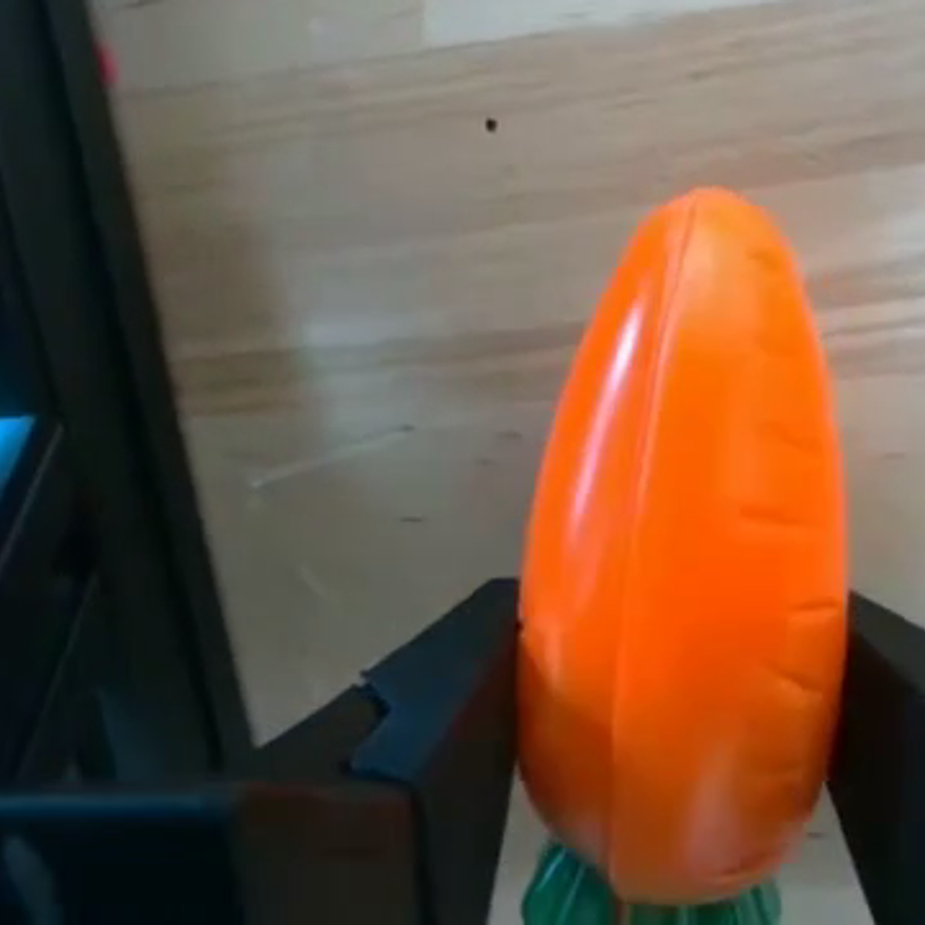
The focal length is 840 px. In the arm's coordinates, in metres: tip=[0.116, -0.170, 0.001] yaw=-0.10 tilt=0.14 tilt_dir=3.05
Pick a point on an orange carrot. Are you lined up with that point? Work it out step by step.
Orange carrot: at (684, 538)
Going straight down, the gripper lands at: (660, 613)
Error right in the image: about 0.003 m
Error up in the image: about 0.022 m
Image right, in the arm's axes = (cos(yaw), sin(yaw)) = (cos(-0.10), sin(-0.10)) = (0.995, -0.100)
Image up, in the arm's axes = (-sin(yaw), cos(yaw)) = (0.100, 0.995)
Move = error right * image right + error up * image up = 0.003 * (0.995, -0.100) + 0.022 * (0.100, 0.995) = (0.005, 0.022) m
Target = tip + move = (0.116, -0.170) + (0.005, 0.022) = (0.121, -0.148) m
Distance to move = sqrt(0.005^2 + 0.022^2) = 0.023 m
Lined up (within 0.02 m)? 0.023 >= 0.02, so no
